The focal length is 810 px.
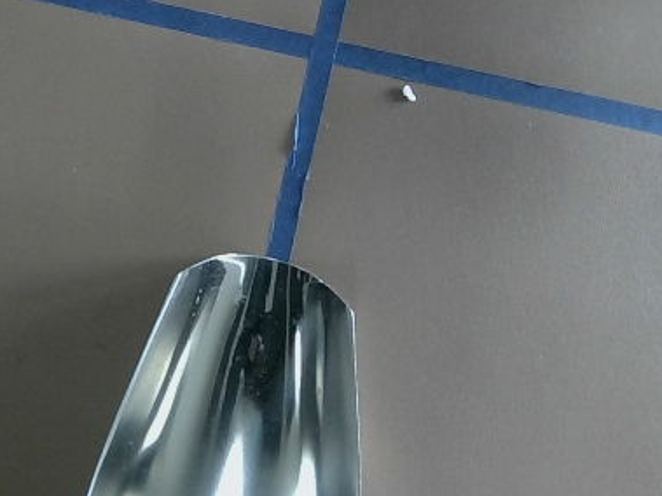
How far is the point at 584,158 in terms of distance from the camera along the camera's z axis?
0.344 meters

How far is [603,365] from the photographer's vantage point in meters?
0.345

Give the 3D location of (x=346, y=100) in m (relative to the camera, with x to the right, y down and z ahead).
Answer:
(0.007, -0.061, 0.334)

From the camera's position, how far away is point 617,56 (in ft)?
1.131

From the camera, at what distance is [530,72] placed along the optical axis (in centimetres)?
34.1

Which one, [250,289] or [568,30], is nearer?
[250,289]

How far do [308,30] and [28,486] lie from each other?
0.218 m

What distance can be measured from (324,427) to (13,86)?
0.186 meters

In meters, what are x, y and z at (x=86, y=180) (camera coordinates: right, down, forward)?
(-0.100, -0.027, 0.324)

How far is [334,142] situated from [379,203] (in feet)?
0.103

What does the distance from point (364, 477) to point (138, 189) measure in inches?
5.84

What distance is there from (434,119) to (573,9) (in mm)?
76

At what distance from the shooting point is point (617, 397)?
34.6 centimetres

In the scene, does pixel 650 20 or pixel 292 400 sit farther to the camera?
pixel 650 20

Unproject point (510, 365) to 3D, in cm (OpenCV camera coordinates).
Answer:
(7.3, 4.8, 34.1)

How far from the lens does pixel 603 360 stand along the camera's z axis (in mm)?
345

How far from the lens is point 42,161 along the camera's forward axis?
0.322 m

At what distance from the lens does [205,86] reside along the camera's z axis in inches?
12.93

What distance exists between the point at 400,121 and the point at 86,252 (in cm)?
14.0

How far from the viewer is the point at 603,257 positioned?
345 millimetres

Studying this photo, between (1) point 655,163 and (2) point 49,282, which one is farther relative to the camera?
(1) point 655,163
